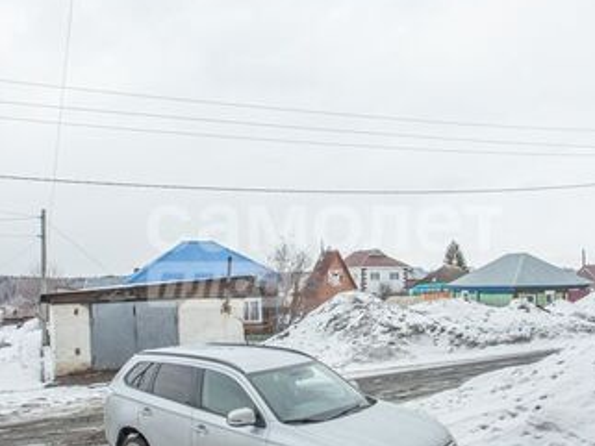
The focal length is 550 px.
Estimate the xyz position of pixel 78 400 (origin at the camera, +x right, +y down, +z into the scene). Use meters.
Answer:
(-5.64, 4.64, 13.80)

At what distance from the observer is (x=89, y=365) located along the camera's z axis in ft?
62.1

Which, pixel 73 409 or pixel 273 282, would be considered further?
pixel 273 282

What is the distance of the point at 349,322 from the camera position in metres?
22.6

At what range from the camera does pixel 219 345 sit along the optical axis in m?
7.14

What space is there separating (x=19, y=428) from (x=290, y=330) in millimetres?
14556

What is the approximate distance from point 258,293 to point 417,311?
361 inches

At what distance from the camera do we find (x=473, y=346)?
2147 cm

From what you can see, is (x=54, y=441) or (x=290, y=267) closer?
(x=54, y=441)

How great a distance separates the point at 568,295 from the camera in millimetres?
48488

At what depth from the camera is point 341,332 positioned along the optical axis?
72.7 ft

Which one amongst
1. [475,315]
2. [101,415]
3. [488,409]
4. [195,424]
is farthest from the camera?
[475,315]

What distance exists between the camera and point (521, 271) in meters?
43.1

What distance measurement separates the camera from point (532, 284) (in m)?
41.5

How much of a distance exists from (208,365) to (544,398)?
4.97 metres

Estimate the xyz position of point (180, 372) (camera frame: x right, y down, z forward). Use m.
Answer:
(-1.35, 1.77, 6.23)

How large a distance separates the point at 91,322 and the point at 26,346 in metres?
14.6

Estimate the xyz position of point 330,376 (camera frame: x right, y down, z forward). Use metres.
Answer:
(0.40, 1.82, 6.22)

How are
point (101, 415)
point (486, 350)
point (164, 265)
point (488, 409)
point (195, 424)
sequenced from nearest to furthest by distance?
point (195, 424)
point (488, 409)
point (101, 415)
point (486, 350)
point (164, 265)

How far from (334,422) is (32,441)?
6.98 m

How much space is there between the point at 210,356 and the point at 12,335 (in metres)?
43.6

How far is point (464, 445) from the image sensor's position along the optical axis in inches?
272

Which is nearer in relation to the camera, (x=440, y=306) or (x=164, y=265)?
(x=440, y=306)
